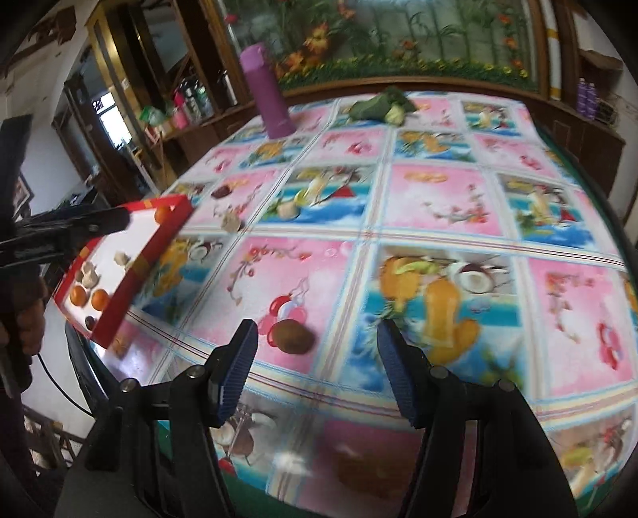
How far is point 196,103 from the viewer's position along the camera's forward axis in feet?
4.717

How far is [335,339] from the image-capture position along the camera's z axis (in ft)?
0.544

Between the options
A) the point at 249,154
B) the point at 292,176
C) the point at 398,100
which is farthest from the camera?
the point at 249,154

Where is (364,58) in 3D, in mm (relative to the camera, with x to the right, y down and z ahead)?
(263, -1110, 972)

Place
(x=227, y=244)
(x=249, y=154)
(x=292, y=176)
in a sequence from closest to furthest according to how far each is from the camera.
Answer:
(x=227, y=244) → (x=292, y=176) → (x=249, y=154)

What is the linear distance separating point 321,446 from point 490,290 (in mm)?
164

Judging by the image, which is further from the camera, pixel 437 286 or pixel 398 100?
pixel 398 100

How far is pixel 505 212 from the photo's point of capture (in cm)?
20.2

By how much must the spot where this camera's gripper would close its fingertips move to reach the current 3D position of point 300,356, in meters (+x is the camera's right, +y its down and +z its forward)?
(-0.012, 0.029, 0.034)

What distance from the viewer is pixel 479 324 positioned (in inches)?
5.57

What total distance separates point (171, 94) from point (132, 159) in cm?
222.3

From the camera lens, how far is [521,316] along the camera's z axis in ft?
0.434

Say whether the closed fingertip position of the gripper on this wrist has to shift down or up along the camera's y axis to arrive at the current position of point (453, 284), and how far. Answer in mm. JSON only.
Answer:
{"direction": "up", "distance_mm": 20}

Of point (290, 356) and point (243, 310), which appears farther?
point (243, 310)

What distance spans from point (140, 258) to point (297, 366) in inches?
10.22

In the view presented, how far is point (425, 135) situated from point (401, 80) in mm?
928

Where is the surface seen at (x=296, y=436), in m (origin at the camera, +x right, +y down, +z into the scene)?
(-0.012, 0.107, 0.123)

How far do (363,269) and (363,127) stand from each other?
0.359 m

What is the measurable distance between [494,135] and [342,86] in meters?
1.036

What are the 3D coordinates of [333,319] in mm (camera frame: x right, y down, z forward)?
(13, 42, 177)

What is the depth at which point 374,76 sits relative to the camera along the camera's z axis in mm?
1017

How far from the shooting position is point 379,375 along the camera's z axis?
0.459 ft

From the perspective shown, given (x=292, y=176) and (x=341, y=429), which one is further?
(x=292, y=176)

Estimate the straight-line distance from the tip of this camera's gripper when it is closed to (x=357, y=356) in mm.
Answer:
44

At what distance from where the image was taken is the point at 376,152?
33.8cm

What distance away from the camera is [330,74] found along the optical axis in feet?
3.548

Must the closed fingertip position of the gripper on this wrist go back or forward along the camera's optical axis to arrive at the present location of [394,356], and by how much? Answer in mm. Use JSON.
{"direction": "back", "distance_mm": 40}
